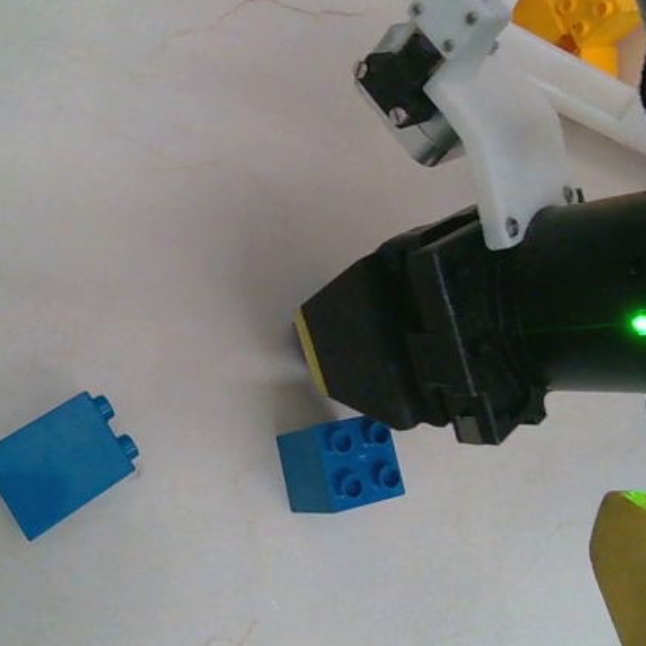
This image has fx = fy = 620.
The approach depth from the fingertips to the yellow brick at (598, 13) is about 31.3 centimetres.
In end-effector coordinates, the vertical delta from the gripper's pointing axis to the yellow brick at (598, 13) is 6.6 centimetres up.
Measured sideways from the fingers, the position of the yellow brick at (598, 13) is 18.0 centimetres right.
